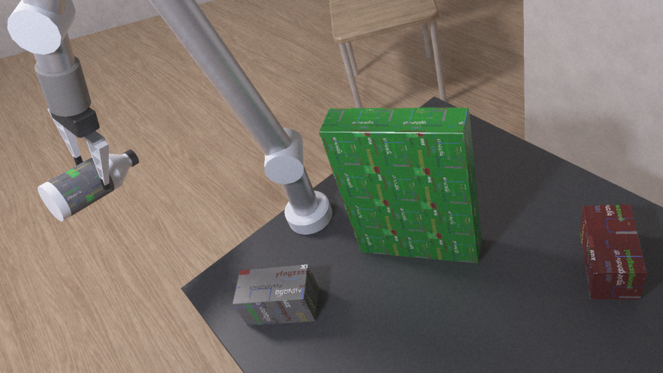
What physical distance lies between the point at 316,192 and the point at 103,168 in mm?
384

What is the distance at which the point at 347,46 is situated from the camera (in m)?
2.769

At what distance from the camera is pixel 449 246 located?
91.8 cm

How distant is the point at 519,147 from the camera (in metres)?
1.083

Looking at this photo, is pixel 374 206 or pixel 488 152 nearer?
pixel 374 206

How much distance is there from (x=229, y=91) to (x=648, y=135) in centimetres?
96.1

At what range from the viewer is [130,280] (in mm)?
2306

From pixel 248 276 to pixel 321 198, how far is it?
0.219 m

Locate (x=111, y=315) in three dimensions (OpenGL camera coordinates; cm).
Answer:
(-86.2, -50.6, -220.1)

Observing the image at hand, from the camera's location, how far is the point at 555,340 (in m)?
0.810

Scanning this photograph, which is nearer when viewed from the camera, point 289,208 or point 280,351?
point 280,351

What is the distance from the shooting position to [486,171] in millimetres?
1063

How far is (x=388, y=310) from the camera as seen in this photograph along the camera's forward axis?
0.912 meters

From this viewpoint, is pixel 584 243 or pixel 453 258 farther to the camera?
pixel 453 258

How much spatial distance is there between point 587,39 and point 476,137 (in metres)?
0.365

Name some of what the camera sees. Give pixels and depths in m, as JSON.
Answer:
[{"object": "bottle", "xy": [83, 185], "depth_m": 0.948}, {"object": "box", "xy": [612, 252], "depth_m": 0.804}]

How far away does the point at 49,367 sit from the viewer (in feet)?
6.904

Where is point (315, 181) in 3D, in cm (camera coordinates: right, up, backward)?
(-6.9, 2.1, -243.0)
